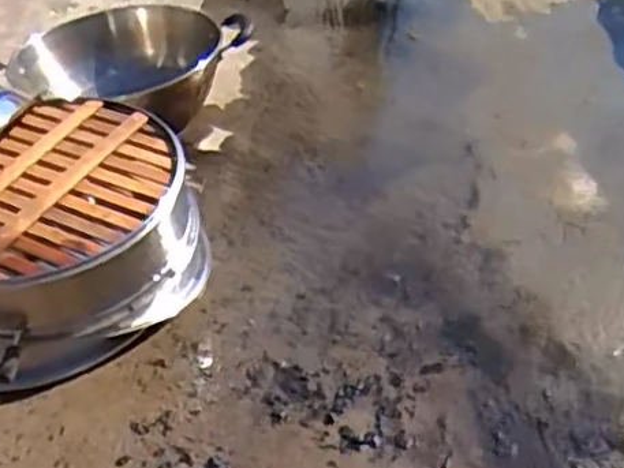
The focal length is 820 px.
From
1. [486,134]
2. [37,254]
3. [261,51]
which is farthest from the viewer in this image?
[261,51]

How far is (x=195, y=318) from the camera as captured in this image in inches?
38.73

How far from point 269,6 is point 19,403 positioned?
112.8cm

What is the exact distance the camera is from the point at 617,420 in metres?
0.82

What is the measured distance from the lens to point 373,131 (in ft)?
4.38

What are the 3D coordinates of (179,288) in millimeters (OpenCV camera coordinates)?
(-171, 70, 1051)

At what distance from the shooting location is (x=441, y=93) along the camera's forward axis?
1396mm

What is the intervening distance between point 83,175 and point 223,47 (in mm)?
462

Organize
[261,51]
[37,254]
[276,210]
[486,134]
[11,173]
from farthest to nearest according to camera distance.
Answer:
[261,51], [486,134], [276,210], [11,173], [37,254]

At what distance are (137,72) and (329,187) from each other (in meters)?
0.45

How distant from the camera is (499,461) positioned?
80.6 centimetres

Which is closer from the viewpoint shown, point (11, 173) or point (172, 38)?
point (11, 173)

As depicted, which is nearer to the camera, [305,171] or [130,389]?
[130,389]

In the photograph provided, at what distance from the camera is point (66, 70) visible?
1.38 meters

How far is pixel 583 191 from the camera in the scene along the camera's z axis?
44.67 inches

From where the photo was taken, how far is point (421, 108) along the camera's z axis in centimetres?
137.9

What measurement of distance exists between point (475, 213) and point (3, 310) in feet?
1.98

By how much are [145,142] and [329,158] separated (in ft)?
1.14

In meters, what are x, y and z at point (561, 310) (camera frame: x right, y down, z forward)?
(0.287, 0.088, 0.945)

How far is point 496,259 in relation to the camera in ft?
3.37

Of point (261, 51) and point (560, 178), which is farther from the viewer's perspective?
point (261, 51)

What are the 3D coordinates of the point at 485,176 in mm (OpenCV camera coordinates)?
(246, -81, 1177)

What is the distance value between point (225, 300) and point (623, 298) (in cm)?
47.0
